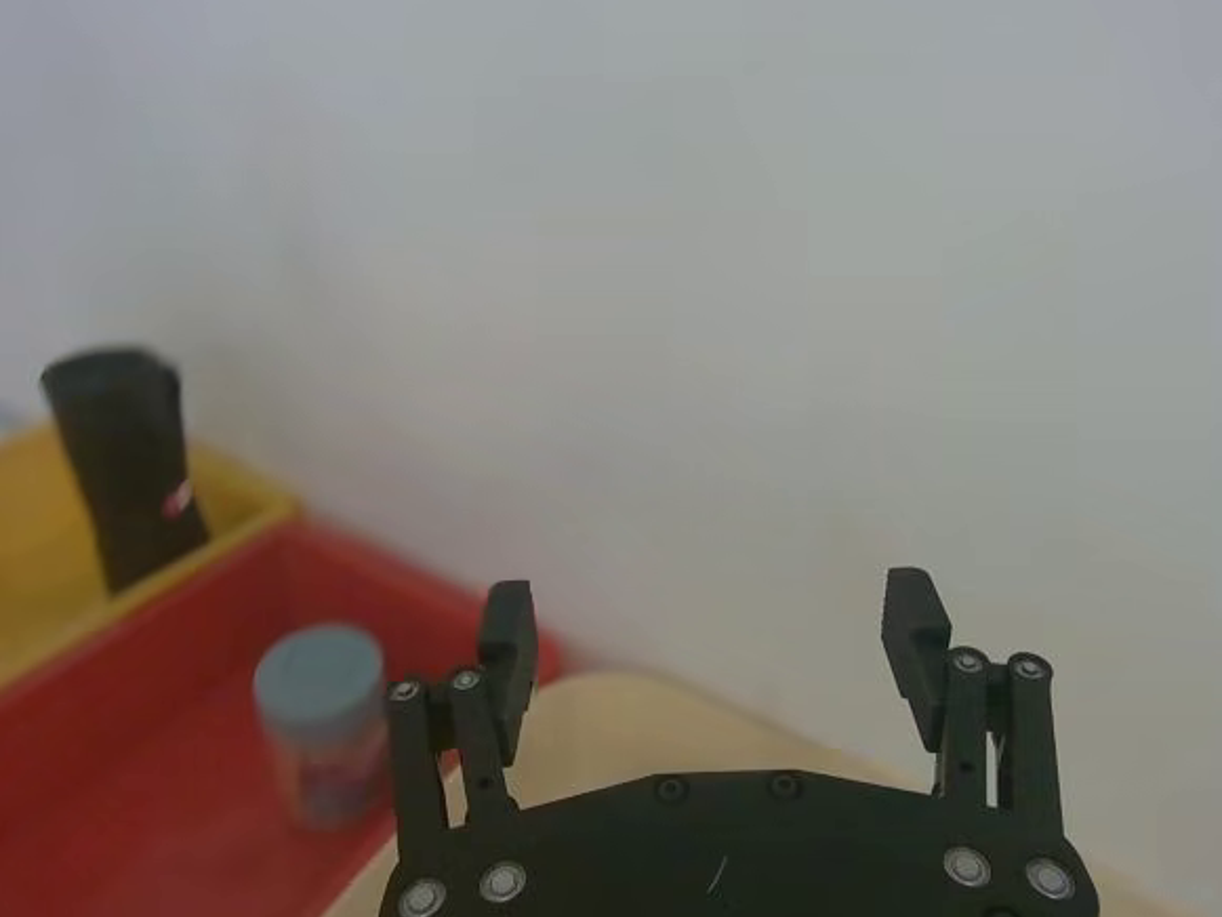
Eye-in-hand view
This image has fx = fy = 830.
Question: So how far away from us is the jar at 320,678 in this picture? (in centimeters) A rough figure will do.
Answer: 33 centimeters

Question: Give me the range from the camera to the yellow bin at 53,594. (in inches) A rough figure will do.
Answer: 18 inches

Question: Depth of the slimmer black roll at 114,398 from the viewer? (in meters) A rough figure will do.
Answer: 0.36 meters

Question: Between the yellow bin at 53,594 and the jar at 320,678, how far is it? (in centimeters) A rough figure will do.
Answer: 24 centimeters

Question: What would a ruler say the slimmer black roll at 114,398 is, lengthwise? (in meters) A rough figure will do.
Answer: 0.11 meters

